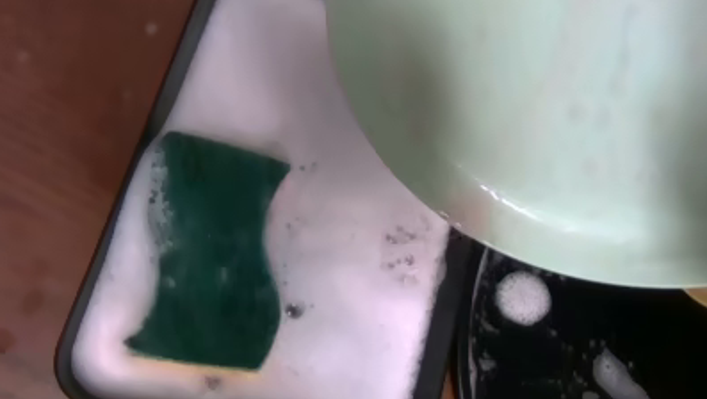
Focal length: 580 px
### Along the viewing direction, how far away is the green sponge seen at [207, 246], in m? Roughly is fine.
0.30 m.

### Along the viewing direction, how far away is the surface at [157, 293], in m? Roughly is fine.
0.29 m.

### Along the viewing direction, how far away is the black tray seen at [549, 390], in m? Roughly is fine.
0.36 m.

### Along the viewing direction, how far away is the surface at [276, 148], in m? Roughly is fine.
0.34 m.

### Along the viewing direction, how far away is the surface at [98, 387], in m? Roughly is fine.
0.28 m.

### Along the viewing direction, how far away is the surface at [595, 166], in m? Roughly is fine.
0.19 m.

